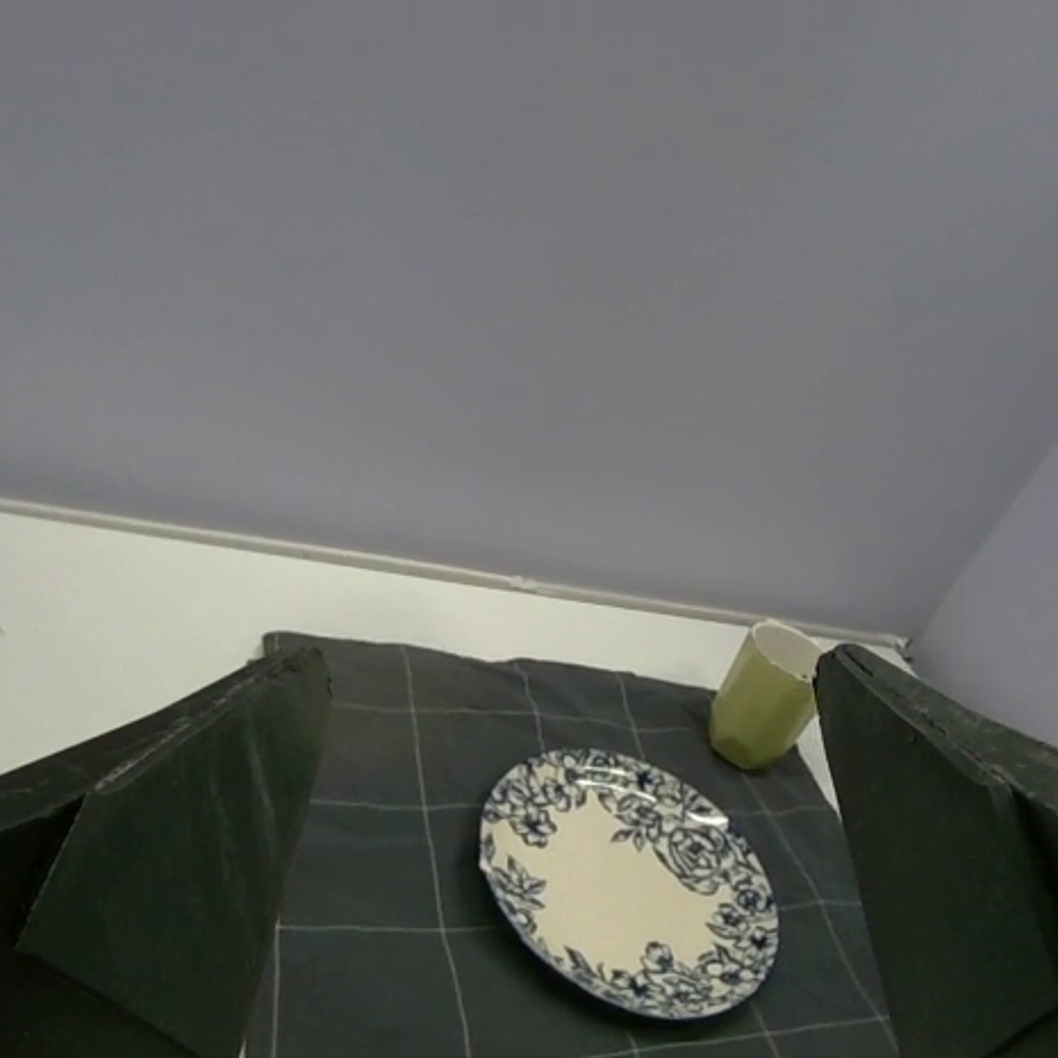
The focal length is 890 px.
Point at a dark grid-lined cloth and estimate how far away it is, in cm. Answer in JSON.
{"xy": [401, 984], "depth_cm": 47.5}
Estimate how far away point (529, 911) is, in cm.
54.3
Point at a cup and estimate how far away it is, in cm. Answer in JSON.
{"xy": [765, 699], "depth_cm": 72.5}
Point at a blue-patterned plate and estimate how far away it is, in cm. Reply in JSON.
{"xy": [617, 870], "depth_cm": 60.4}
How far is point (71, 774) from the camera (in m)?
0.090
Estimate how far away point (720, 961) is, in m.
0.568
